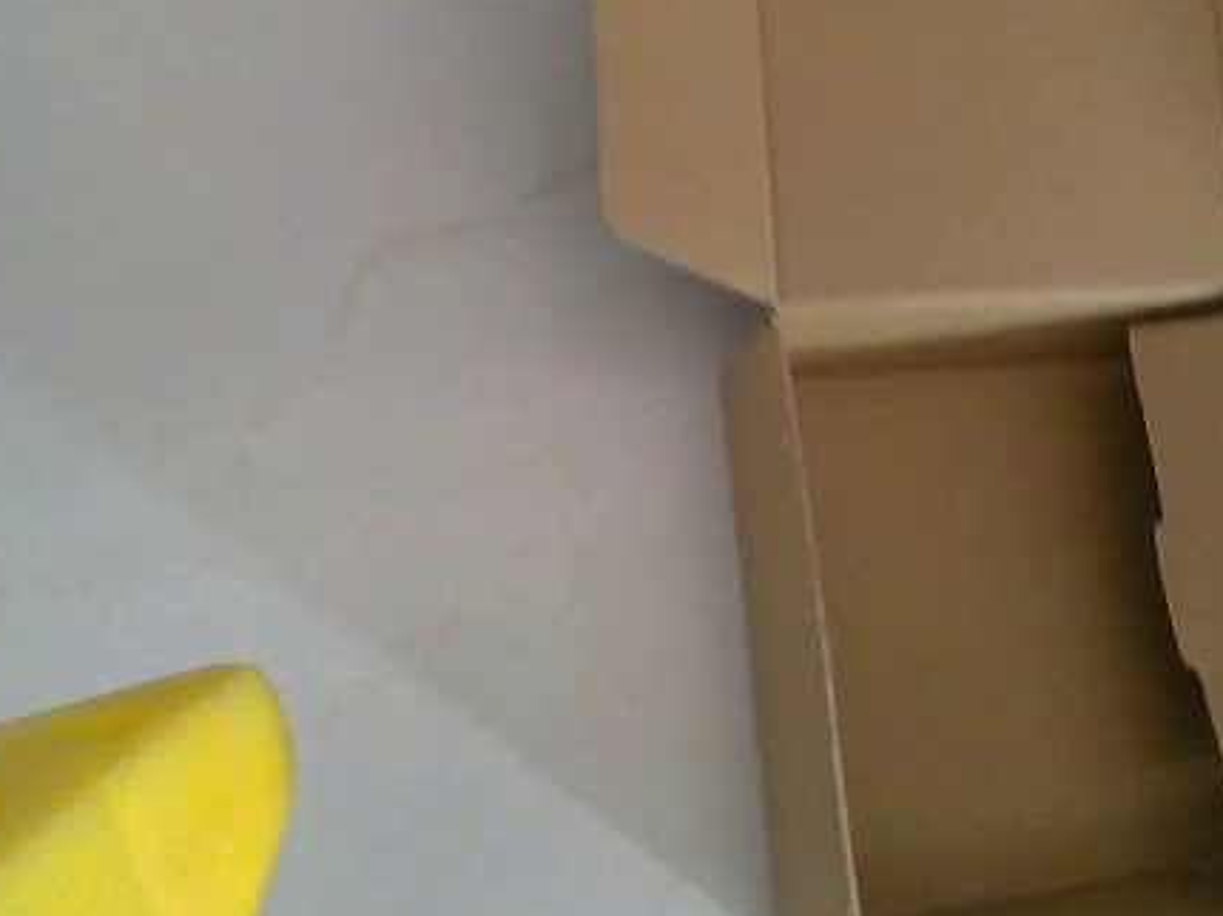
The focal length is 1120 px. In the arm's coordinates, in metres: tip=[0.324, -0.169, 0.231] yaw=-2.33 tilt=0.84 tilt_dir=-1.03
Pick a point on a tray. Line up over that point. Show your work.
Tray: at (979, 621)
Spot straight below the gripper: (563, 720)
Error right in the picture ≈ 0.117 m
Error up in the picture ≈ 0.025 m
Picture right, in the arm's axes = (cos(yaw), sin(yaw)) = (cos(-2.33), sin(-2.33)) = (-0.688, -0.725)
Picture up, in the arm's axes = (-sin(yaw), cos(yaw)) = (0.725, -0.688)
Move = error right × picture right + error up × picture up = 0.117 × (-0.688, -0.725) + 0.025 × (0.725, -0.688) = (-0.062, -0.102) m
Target = tip + move = (0.324, -0.169) + (-0.062, -0.102) = (0.262, -0.271) m
Distance to move = √((-0.062)² + (-0.102)²) = 0.119 m
Lined up already (within 0.02 m)? 0.119 ≥ 0.02, so no
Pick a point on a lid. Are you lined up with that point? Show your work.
Lid: at (979, 52)
Spot straight below the gripper: (563, 720)
Error right in the picture ≈ 0.095 m
Error up in the picture ≈ 0.167 m
Picture right, in the arm's axes = (cos(yaw), sin(yaw)) = (cos(-2.33), sin(-2.33)) = (-0.688, -0.725)
Picture up, in the arm's axes = (-sin(yaw), cos(yaw)) = (0.725, -0.688)
Move = error right × picture right + error up × picture up = 0.095 × (-0.688, -0.725) + 0.167 × (0.725, -0.688) = (0.056, -0.184) m
Target = tip + move = (0.324, -0.169) + (0.056, -0.184) = (0.380, -0.353) m
Distance to move = √(0.056² + (-0.184)²) = 0.192 m
Lined up (within 0.02 m)? 0.192 ≥ 0.02, so no
